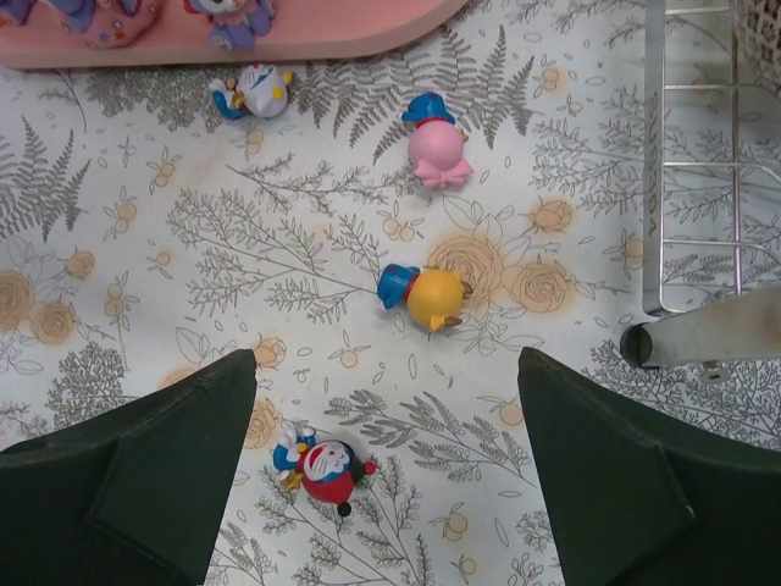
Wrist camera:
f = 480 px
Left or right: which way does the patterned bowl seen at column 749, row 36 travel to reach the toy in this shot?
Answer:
left
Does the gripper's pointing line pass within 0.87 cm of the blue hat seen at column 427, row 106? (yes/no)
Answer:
No
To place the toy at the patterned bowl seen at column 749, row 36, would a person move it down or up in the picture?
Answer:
up
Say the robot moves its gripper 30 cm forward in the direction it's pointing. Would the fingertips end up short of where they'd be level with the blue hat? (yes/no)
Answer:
No
